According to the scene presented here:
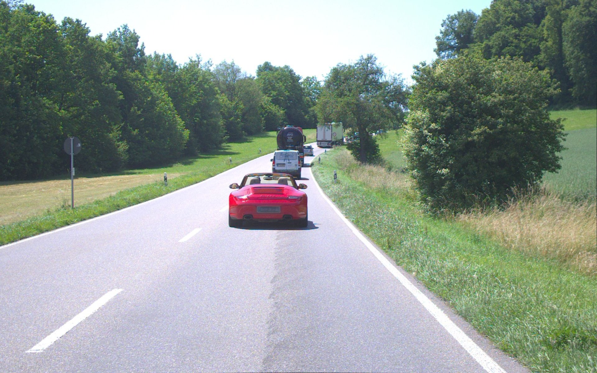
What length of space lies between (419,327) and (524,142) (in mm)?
24264

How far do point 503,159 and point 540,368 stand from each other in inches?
1013

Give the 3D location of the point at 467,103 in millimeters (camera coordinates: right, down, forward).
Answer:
(5471, -2522, 34040)

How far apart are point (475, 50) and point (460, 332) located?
2590 cm

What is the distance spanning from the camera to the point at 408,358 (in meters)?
8.43

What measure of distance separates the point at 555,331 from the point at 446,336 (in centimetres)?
119

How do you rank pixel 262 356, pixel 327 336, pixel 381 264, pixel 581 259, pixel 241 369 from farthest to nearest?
pixel 581 259 > pixel 381 264 > pixel 327 336 > pixel 262 356 > pixel 241 369

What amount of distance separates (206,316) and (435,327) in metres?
2.32

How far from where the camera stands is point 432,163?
34725mm

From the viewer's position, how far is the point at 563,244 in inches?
839

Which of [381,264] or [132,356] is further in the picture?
[381,264]

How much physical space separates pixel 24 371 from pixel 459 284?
584 cm

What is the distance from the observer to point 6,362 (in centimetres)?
832

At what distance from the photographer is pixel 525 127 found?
108 ft

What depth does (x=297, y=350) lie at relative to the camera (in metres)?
8.84

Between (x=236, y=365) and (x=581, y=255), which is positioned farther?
(x=581, y=255)

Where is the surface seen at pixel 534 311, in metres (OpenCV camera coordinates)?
(2.17, 1.16, 9.71)

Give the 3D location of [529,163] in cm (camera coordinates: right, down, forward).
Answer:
(761, -64, 3484)

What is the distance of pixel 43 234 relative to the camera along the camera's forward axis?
2398 cm

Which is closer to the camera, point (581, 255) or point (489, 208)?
point (581, 255)

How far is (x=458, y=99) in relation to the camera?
1345 inches

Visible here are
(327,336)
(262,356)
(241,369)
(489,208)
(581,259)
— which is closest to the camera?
(241,369)

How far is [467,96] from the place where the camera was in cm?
3452
